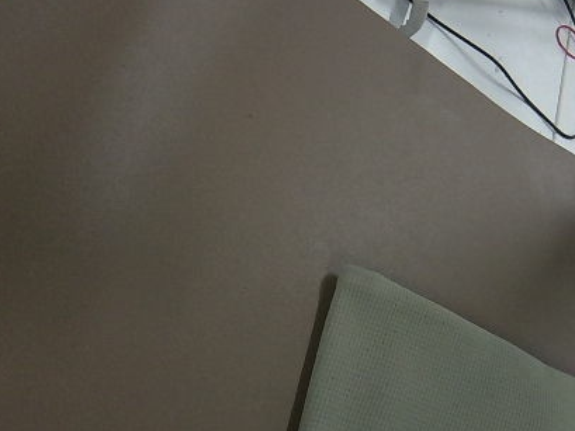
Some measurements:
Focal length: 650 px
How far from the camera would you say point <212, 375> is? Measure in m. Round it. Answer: 0.27 m
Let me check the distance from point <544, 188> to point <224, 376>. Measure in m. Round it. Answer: 0.25 m
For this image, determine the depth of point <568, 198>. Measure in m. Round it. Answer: 0.41 m
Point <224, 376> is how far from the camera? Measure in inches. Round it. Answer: 11 in
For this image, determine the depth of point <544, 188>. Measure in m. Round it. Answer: 0.41 m
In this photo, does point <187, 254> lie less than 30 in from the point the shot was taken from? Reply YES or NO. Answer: YES
